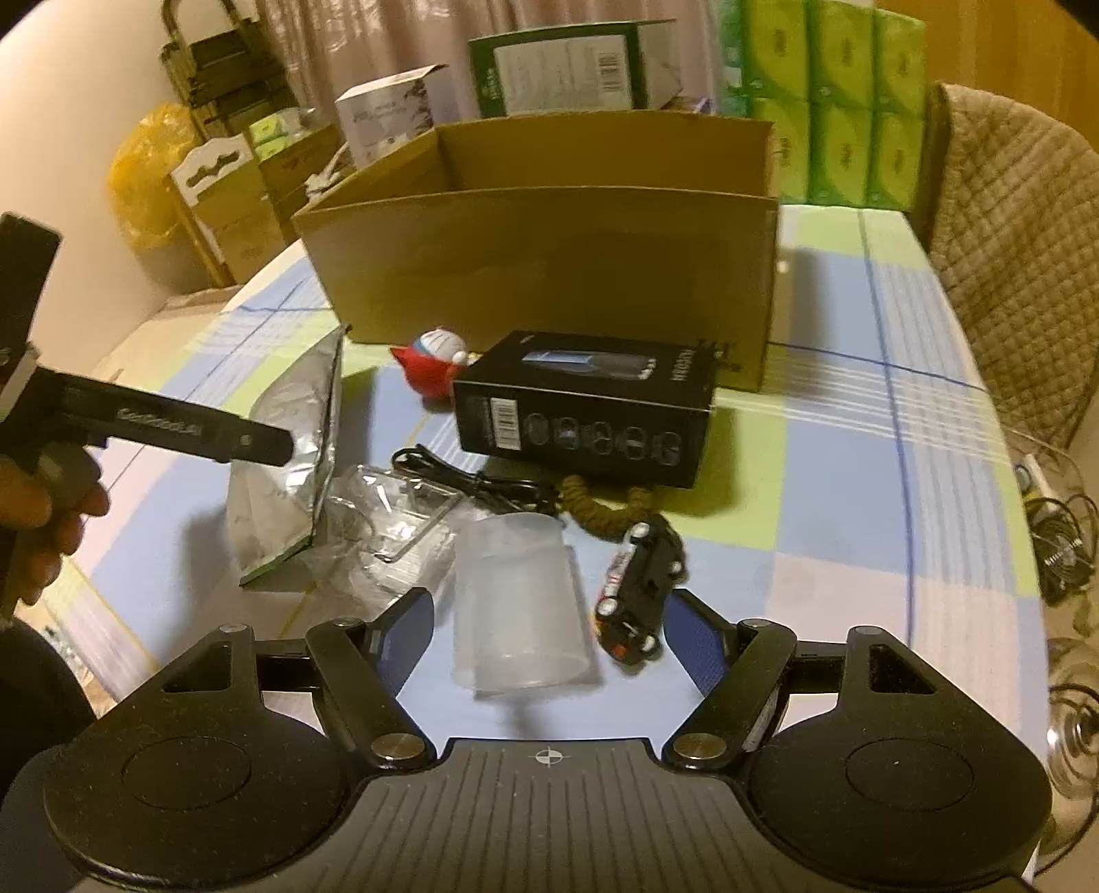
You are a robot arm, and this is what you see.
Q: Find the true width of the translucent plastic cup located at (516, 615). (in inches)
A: 2.1 in.
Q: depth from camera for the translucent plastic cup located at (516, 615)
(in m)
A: 0.202 m.
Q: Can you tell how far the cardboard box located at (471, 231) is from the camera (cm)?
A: 27.9 cm.
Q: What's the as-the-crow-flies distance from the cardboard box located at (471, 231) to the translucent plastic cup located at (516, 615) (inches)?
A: 8.6 in.
